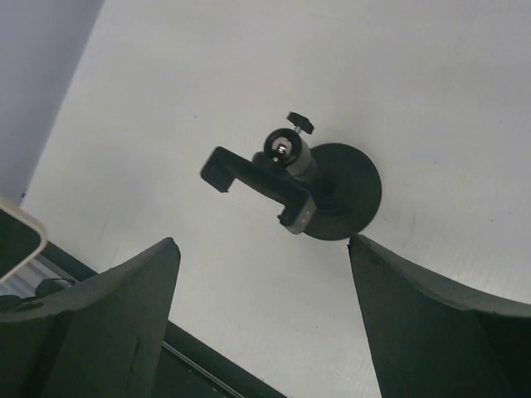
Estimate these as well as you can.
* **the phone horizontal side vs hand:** Left
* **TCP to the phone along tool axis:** 3.8 cm
